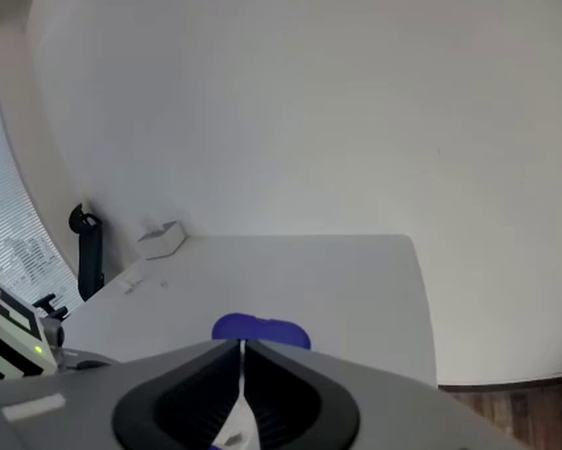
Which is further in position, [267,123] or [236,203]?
[236,203]

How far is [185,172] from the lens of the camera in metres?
0.518

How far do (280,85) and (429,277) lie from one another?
515mm

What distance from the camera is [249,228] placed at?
21.18 inches

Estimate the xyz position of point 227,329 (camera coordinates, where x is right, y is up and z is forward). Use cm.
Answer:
(-5.4, -11.1, 18.7)

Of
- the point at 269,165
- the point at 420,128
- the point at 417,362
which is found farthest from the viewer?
the point at 269,165

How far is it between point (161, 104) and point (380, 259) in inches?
24.71

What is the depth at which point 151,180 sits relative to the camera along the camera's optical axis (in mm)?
583

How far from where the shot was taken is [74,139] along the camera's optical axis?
0.635 m

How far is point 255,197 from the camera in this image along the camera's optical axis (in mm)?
485

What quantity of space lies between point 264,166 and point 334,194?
163mm

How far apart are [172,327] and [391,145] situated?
0.511 meters

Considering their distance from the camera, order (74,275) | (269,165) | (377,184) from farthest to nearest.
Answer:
(74,275), (269,165), (377,184)

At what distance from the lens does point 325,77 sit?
315 mm

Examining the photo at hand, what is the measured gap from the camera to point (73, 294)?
1028 millimetres

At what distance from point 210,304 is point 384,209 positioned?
0.388m

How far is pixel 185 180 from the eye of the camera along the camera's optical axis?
0.532 m

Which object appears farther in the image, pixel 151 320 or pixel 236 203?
pixel 236 203

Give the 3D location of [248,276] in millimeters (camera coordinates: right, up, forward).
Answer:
(-64, -105, 390)

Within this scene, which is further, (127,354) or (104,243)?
(104,243)

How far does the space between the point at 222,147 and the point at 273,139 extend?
131 millimetres

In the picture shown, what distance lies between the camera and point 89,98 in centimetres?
48.6

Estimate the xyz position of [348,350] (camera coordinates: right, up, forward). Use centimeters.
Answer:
(8.8, -15.0, 21.4)
